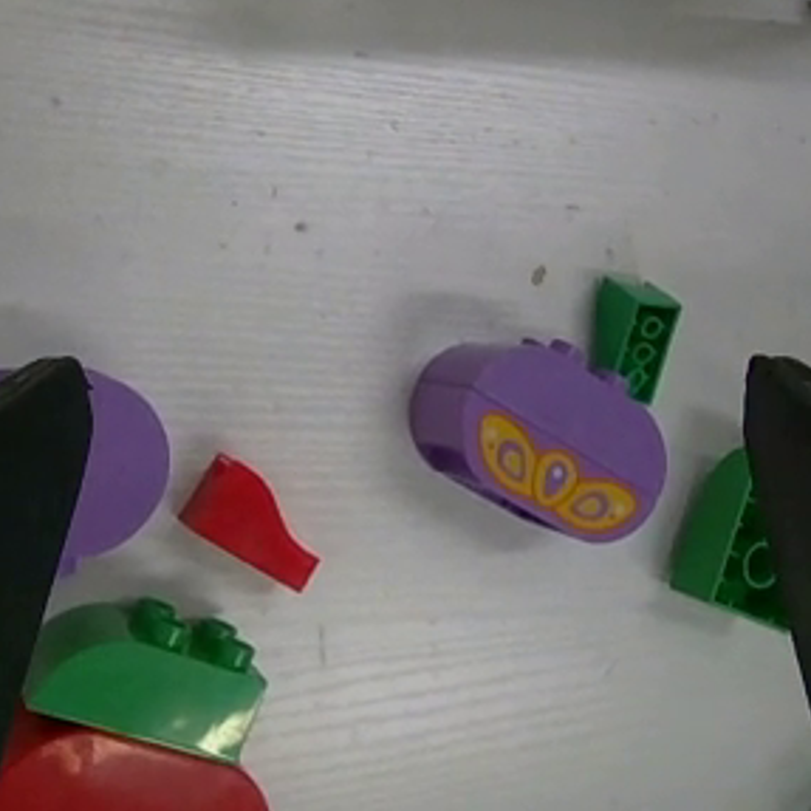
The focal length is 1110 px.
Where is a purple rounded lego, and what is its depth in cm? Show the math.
Location: (546, 436)
Edge pixels: (423, 368), (663, 488)
Size in pixels = √((663 - 423)² + (488 - 368)²) = 268 px
Physical size ≈ 7.0 cm
Distance = focal length · physical size / size in pixels = 1110 · 7.0 / 268 = 29.0 cm
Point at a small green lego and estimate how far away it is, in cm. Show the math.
Location: (634, 315)
Edge pixels: (596, 327), (666, 349)
Size in pixels = √((666 - 596)² + (349 - 327)²) = 73 px
Physical size ≈ 2.1 cm
Distance = focal length · physical size / size in pixels = 1110 · 2.1 / 73 = 31.9 cm
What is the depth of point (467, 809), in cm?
29.8
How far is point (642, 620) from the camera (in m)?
0.324
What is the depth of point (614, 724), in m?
0.318
